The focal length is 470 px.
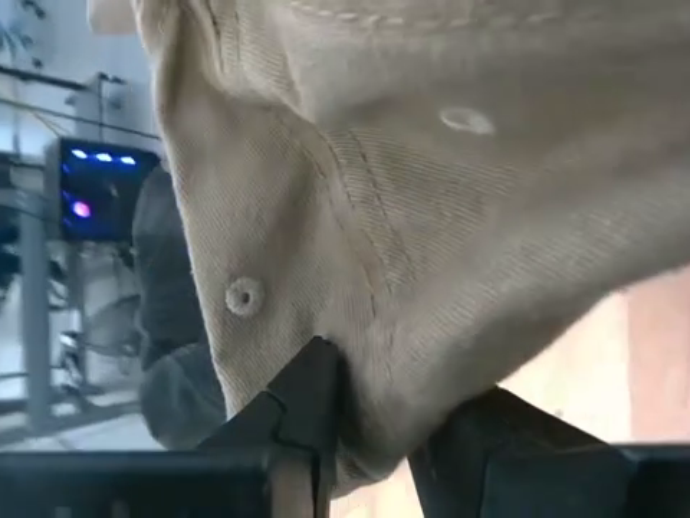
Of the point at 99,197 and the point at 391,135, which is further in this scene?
the point at 99,197

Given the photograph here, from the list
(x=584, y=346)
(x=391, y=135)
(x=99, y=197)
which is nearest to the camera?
(x=391, y=135)

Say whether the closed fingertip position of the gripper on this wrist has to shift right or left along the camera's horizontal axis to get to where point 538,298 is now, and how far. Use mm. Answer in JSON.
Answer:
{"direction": "right", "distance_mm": 28}

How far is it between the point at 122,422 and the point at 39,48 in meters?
2.446

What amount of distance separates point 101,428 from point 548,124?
292.0 cm

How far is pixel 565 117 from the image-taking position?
0.085 m

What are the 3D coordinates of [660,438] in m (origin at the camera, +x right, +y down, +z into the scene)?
(0.169, 0.096, 0.257)

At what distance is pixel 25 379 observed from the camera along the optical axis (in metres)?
2.055

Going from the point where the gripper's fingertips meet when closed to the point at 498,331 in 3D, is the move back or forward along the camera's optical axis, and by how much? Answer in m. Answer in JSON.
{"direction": "back", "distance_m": 0.031}

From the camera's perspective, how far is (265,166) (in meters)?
0.110

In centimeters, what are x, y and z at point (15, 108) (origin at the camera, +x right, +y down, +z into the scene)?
(-188.7, -86.0, 253.6)

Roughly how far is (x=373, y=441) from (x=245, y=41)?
0.295 feet

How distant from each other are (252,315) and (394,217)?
0.041 metres

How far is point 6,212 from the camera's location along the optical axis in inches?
81.06

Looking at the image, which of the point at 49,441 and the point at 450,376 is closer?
the point at 450,376

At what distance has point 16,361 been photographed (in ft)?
6.999

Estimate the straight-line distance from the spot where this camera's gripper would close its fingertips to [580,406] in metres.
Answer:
0.230

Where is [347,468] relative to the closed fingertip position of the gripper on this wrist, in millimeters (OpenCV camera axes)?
(-3, 21, -19)

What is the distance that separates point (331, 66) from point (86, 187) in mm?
2301

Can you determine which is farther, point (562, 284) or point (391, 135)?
point (391, 135)

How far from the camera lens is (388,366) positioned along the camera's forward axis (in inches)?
3.45

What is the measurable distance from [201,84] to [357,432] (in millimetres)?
88

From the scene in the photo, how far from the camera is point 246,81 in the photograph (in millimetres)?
107

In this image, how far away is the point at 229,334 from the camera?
10.9 centimetres

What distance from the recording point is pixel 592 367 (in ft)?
0.912

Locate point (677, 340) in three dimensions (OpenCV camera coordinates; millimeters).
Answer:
(174, 43, 252)

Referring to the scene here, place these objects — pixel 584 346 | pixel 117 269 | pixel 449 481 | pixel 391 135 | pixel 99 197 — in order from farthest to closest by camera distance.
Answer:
pixel 117 269 → pixel 99 197 → pixel 584 346 → pixel 391 135 → pixel 449 481
